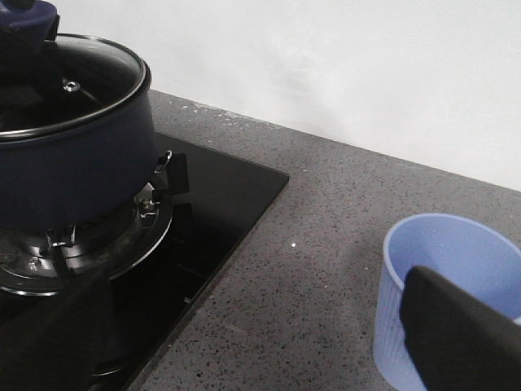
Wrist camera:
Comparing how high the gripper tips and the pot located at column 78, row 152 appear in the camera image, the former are lower.
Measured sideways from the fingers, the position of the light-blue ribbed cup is 4.9 in right.
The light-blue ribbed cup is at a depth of 10.1 in.
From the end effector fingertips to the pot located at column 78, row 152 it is 7.7 in.
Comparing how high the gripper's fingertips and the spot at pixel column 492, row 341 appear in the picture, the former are higher.
